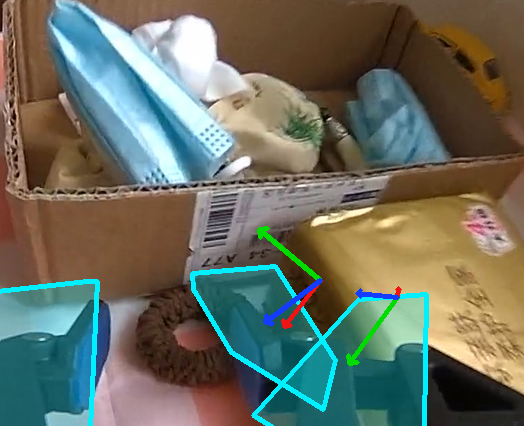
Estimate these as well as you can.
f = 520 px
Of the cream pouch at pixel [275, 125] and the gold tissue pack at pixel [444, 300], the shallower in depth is the gold tissue pack.
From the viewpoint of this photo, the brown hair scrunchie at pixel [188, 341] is 19.8 cm away.
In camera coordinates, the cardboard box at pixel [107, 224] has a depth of 16.0 cm.
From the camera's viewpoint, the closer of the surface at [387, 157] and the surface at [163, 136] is the surface at [163, 136].
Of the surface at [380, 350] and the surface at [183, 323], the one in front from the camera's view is the surface at [380, 350].
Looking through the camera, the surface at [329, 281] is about 16.3 cm away.
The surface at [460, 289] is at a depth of 16.7 cm.
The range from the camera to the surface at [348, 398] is 8.3 cm.
